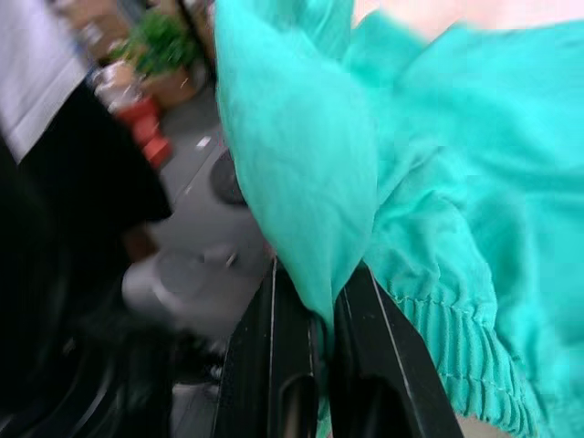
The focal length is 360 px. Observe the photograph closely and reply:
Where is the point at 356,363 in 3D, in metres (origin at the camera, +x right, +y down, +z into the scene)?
(0.011, 0.025, 0.060)

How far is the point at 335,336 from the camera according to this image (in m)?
0.066

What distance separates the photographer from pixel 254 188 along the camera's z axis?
7.0 cm

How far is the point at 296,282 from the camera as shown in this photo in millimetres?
67

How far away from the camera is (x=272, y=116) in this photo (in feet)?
0.251

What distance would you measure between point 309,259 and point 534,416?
2.86 inches

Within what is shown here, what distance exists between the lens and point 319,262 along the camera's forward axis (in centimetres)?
6.8

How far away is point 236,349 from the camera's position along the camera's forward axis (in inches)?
2.42

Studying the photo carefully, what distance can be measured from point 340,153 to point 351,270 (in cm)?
2.4

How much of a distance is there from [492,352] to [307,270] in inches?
2.34

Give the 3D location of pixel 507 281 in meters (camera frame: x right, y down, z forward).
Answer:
(0.067, 0.020, 0.109)

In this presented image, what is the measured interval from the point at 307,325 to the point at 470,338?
0.174 ft

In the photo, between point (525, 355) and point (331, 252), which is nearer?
point (331, 252)

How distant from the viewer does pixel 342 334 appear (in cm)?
6.4

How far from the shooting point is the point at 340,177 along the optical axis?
72 mm

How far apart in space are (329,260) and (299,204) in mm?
12

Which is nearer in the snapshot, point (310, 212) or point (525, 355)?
point (310, 212)

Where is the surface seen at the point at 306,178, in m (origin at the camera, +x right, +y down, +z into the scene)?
(0.003, -0.007, 0.070)

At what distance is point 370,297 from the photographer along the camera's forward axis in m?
0.068
